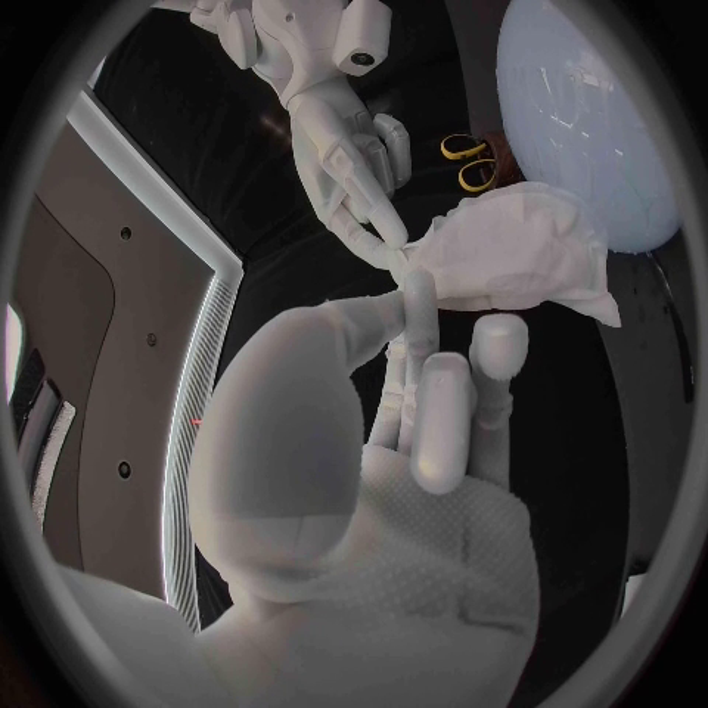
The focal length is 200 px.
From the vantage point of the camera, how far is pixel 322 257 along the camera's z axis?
97.6 cm

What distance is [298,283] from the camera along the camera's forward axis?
999 mm

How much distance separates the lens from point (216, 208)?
1065mm

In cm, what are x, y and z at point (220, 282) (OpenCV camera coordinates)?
(-97.9, -42.5, 121.9)

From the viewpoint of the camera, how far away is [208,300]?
1.131 m

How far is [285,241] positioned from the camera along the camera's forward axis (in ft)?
3.917

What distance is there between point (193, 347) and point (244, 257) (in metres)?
0.710

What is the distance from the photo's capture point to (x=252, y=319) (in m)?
1.113

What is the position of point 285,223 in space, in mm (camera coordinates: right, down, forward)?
(-471, -710, 1182)

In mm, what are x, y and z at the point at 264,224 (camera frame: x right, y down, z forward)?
(-632, -729, 1196)

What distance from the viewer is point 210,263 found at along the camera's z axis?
1.144 metres

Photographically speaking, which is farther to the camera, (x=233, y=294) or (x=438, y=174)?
(x=233, y=294)

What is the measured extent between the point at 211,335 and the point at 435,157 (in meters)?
1.571

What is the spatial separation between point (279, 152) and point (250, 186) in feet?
0.902

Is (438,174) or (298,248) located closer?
(438,174)

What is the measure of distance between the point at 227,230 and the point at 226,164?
0.442 m

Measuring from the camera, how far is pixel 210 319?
1.135m

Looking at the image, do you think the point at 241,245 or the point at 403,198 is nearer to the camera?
the point at 403,198

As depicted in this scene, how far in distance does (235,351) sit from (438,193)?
50.90 inches

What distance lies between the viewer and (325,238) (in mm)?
1018

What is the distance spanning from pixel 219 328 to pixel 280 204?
0.787 meters
